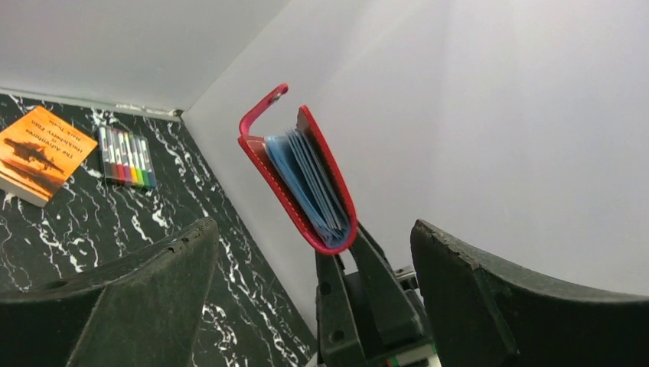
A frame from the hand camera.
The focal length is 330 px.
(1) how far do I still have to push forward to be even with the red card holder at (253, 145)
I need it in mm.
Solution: 36 mm
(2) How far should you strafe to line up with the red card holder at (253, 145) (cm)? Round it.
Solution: Left by 3 cm
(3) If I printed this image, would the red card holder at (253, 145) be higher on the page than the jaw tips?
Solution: Yes
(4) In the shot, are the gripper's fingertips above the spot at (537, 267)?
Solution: Yes
